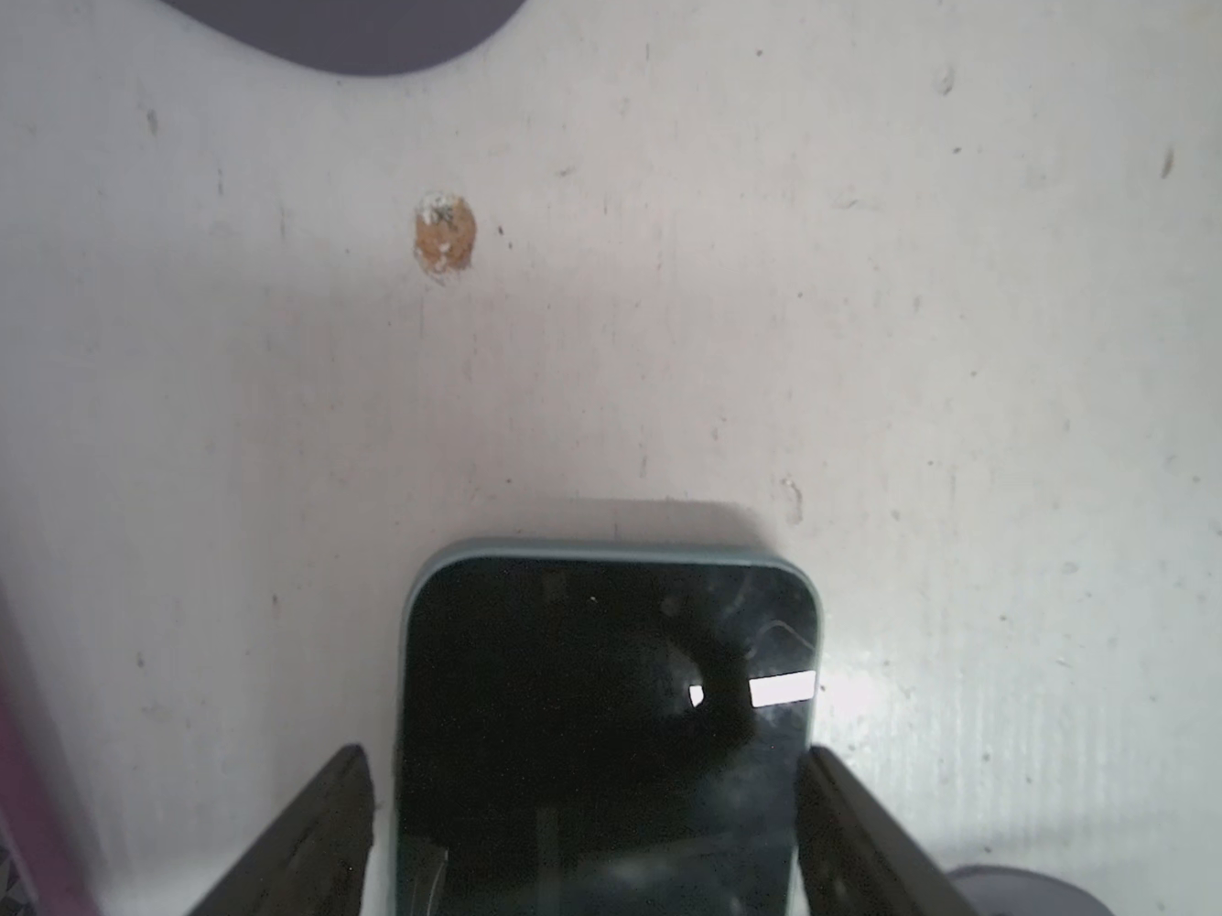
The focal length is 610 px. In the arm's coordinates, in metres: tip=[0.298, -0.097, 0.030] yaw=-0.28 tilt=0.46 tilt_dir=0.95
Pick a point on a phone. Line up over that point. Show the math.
Phone: at (607, 645)
Spot straight below the gripper: (561, 747)
Gap right in the image: about 0.008 m
Gap up in the image: about 0.016 m
Image right, in the arm's axes = (cos(yaw), sin(yaw)) = (cos(-0.28), sin(-0.28)) = (0.961, -0.276)
Image up, in the arm's axes = (-sin(yaw), cos(yaw)) = (0.276, 0.961)
Move = gap right * image right + gap up * image up = 0.008 * (0.961, -0.276) + 0.016 * (0.276, 0.961) = (0.012, 0.013) m
New position = tip + move = (0.298, -0.097) + (0.012, 0.013) = (0.310, -0.084) m
Distance to move = sqrt(0.012^2 + 0.013^2) = 0.018 m
Lined up already (within 0.02 m)? 0.018 < 0.02, so yes
